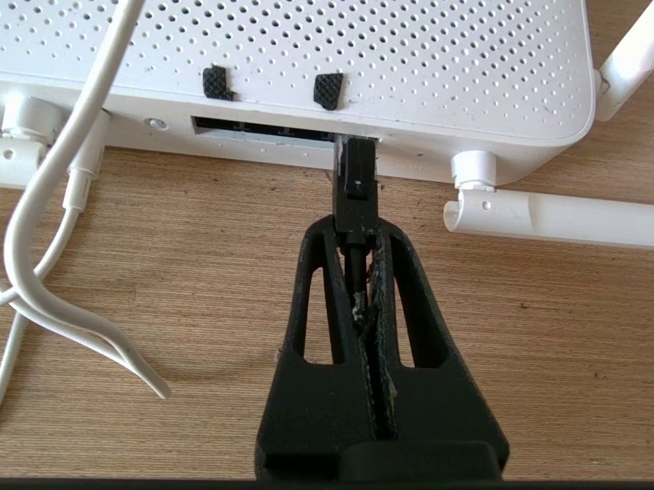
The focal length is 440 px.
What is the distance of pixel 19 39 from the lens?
0.380 ft

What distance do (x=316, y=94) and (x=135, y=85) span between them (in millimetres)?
49

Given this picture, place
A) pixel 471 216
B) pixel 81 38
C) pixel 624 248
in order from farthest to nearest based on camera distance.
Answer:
pixel 624 248, pixel 471 216, pixel 81 38

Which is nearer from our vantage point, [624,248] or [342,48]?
[342,48]

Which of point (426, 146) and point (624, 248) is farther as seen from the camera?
point (624, 248)

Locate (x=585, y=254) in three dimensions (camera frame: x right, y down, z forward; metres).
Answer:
(0.097, 0.003, 0.166)

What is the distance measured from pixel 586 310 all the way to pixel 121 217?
16.6 centimetres

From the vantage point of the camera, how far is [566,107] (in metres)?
0.134

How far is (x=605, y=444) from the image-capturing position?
14.9 centimetres

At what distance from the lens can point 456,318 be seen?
6.03 inches

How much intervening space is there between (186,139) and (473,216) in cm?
9.4

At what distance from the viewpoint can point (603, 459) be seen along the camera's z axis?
0.147 meters

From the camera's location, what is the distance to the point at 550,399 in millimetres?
150

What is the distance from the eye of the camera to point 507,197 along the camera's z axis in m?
0.143

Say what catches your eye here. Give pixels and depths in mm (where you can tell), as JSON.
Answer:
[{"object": "router", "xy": [287, 48], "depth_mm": 127}, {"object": "counter", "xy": [561, 340], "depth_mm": 156}, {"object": "ethernet cable", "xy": [354, 181]}]

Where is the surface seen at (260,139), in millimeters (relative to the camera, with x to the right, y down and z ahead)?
(-21, -33, 137)

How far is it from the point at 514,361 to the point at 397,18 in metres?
0.118

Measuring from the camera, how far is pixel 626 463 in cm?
14.8
